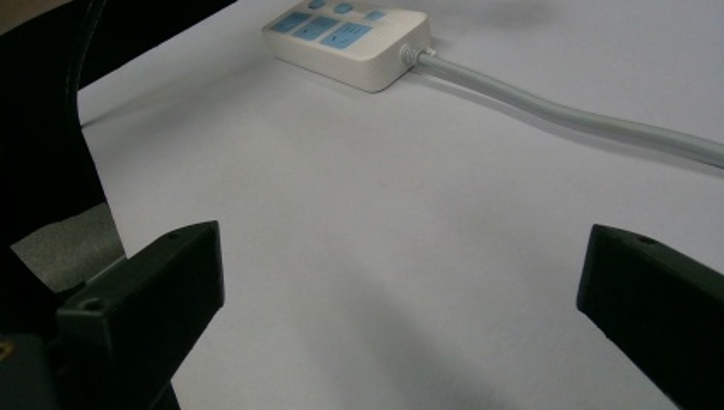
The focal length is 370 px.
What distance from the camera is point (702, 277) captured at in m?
0.07

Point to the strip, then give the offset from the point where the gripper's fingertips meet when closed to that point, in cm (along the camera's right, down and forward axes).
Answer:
[345,33], offset (-2.1, -14.3, 18.2)

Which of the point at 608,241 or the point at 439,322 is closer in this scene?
the point at 608,241

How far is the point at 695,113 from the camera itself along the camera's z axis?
7.31 inches

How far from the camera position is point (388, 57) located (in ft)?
0.87

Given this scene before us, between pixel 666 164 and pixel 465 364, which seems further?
pixel 666 164

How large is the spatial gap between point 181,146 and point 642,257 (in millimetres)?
332

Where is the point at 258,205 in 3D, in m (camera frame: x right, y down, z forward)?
(-0.068, 0.001, 0.245)

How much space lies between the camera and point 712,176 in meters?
0.16

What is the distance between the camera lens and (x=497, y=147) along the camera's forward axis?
0.696 ft

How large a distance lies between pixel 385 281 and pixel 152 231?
17.8 centimetres

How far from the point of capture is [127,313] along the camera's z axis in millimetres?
60

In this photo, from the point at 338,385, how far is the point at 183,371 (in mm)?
84

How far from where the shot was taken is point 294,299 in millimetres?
192

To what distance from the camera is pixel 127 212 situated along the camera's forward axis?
0.28 meters

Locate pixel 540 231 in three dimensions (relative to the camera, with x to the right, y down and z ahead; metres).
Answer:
(0.084, 0.013, 0.173)

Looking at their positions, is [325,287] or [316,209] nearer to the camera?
[325,287]

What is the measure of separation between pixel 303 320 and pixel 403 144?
124 mm
